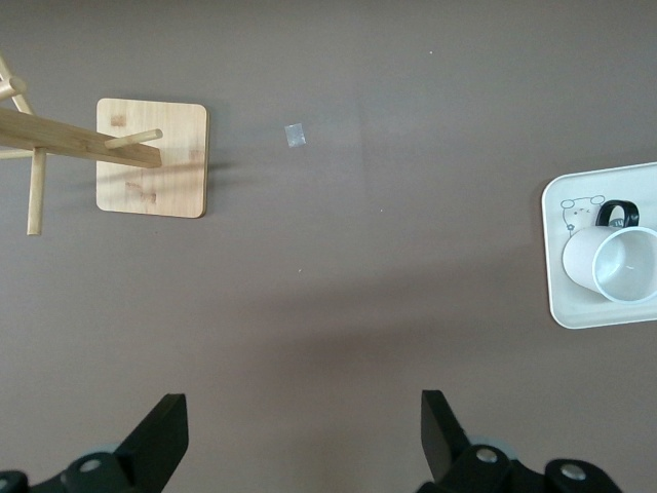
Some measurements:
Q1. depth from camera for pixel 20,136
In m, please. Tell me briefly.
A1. Maybe 0.328 m.

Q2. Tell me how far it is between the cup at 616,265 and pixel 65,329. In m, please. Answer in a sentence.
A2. I get 0.825 m.

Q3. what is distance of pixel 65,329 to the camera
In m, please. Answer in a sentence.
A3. It's 0.613 m away.

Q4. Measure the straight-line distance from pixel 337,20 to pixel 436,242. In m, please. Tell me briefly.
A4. Best guess: 0.337 m.

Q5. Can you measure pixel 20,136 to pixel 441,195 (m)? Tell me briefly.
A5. Roughly 0.475 m.

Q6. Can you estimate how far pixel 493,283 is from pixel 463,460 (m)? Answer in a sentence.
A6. I get 0.506 m.

